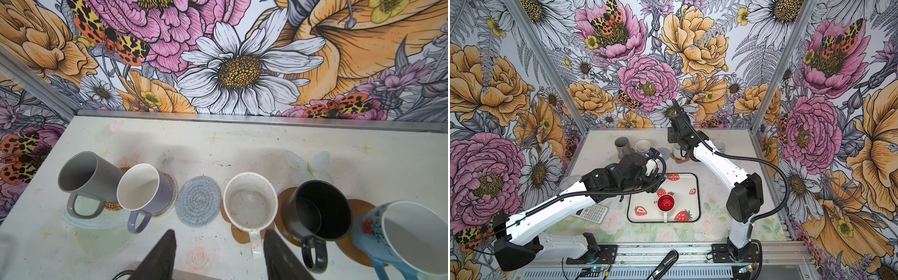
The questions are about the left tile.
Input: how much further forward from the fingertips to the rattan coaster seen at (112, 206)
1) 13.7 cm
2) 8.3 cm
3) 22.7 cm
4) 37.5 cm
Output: 3
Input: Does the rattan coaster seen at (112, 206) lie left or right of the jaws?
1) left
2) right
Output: 1
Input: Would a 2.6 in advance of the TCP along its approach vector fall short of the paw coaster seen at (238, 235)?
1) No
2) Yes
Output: 2
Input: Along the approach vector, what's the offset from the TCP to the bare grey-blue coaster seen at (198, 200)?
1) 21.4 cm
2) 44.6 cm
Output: 1
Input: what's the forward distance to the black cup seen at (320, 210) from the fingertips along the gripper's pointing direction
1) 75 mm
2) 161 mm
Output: 2
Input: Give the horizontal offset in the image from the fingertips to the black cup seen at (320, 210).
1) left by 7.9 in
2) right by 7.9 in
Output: 2
